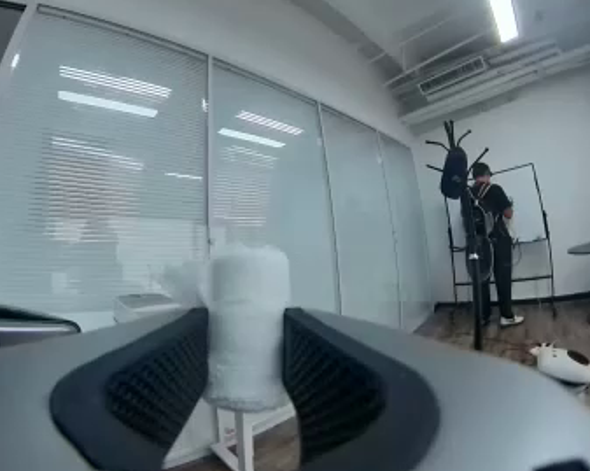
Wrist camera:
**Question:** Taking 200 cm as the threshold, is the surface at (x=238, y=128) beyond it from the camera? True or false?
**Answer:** False.

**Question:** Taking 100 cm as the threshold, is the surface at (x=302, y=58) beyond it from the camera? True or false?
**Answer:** True.

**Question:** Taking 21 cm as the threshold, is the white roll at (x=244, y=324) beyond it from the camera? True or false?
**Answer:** False.

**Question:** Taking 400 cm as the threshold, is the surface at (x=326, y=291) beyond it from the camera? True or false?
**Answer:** False.

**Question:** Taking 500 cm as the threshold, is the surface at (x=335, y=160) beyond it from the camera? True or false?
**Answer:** False.

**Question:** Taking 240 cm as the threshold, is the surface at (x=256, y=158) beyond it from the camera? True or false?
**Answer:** False.

